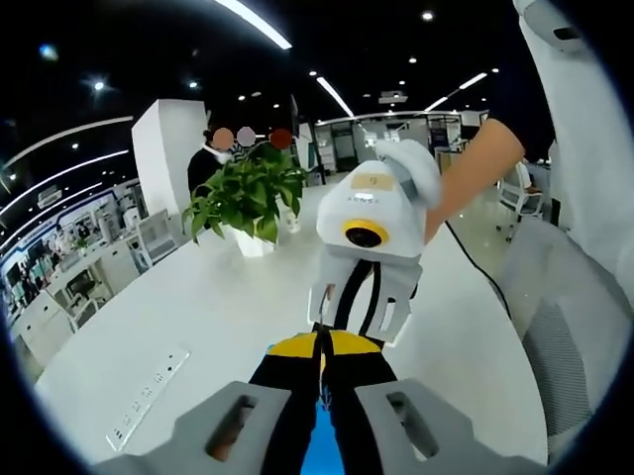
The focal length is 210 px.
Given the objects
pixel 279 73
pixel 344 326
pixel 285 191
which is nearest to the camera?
pixel 344 326

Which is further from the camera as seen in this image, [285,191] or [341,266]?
[285,191]

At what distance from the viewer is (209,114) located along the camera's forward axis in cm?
295.3

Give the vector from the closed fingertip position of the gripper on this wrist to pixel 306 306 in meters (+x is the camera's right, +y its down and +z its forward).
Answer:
(-0.032, 0.075, 0.280)

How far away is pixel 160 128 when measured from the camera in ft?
6.543

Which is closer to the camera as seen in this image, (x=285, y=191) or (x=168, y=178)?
(x=285, y=191)

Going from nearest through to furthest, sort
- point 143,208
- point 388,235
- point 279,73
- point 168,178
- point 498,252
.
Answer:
point 388,235, point 498,252, point 168,178, point 279,73, point 143,208

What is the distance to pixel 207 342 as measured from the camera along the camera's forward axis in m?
0.320

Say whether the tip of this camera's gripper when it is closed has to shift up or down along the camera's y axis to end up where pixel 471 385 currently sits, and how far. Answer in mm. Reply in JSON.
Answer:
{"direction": "down", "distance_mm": 132}

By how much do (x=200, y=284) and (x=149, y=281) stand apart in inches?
12.47

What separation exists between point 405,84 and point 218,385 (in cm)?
565.3

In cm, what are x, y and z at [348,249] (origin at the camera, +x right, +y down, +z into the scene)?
(2.1, 0.9, 15.9)

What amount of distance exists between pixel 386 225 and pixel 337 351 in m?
0.073

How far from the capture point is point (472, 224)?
7.755 ft

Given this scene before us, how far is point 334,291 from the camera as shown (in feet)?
0.532

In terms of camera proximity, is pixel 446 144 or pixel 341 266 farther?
pixel 446 144

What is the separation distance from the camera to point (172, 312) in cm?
41.5

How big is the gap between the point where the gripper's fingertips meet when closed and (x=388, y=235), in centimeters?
7.1

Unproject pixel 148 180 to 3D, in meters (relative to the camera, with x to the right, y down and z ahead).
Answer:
(-2.768, -0.929, 2.401)

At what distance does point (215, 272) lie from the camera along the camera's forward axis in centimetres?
59.1

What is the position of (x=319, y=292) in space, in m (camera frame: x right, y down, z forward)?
(-0.001, 0.044, 0.165)

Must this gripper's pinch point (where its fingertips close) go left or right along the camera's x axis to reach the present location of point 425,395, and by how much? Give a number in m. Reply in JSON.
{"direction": "right", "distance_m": 0.029}

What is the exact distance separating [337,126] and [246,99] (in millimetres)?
2669

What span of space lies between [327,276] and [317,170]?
6.181ft

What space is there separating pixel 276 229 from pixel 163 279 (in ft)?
1.597

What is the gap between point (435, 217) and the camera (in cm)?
19.0

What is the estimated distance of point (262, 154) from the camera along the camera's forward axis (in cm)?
56.3
